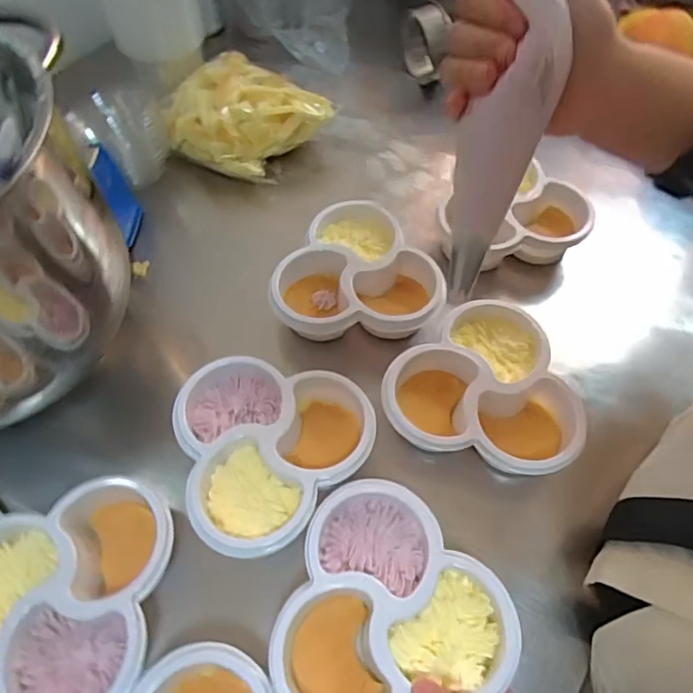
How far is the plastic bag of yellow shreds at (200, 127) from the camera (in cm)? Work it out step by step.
Edge pixels: (65, 117), (334, 108)
Actual size ≈ 28.4 cm
Apparent size = √((334 − 65)² + (117 − 108)²) = 269 px
Focal length ≈ 530 px
Distance = focal length × actual size ÷ apparent size = 530 × 28.4 ÷ 269 = 56.0 cm
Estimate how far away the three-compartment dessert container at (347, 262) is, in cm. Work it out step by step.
Edge pixels: (269, 281), (444, 281)
Actual size ≈ 15.4 cm
Apparent size = 444 − 269 = 175 px
Distance = focal length × actual size ÷ apparent size = 530 × 15.4 ÷ 175 = 46.6 cm
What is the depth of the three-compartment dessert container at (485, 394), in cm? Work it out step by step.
Edge pixels: (380, 395), (579, 396)
Actual size ≈ 15.5 cm
Apparent size = √((579 − 380)² + (396 − 395)²) = 199 px
Distance = focal length × actual size ÷ apparent size = 530 × 15.5 ÷ 199 = 41.3 cm
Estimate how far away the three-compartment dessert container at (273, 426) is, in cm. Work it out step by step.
Edge pixels: (173, 431), (376, 431)
Actual size ≈ 14.7 cm
Apparent size = 376 − 173 = 203 px
Distance = focal length × actual size ÷ apparent size = 530 × 14.7 ÷ 203 = 38.4 cm
